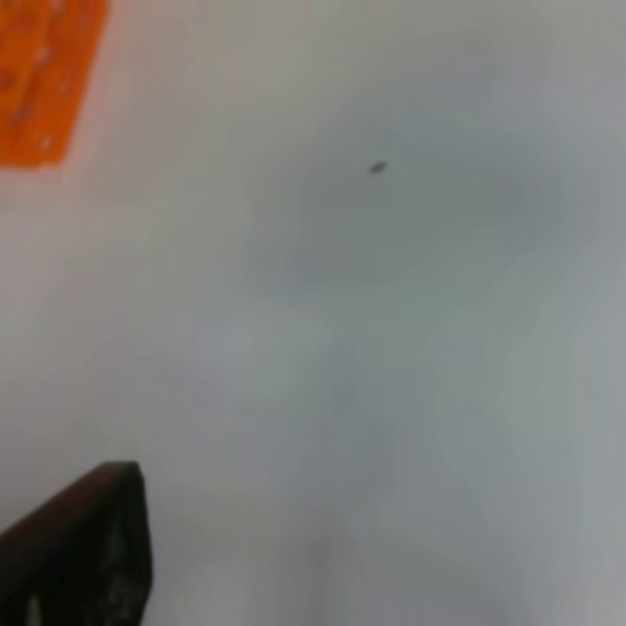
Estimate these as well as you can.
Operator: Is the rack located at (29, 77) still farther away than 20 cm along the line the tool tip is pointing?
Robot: Yep
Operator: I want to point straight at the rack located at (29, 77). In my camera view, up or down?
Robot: Up
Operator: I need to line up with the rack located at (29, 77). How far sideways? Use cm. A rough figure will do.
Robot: Left: 17 cm
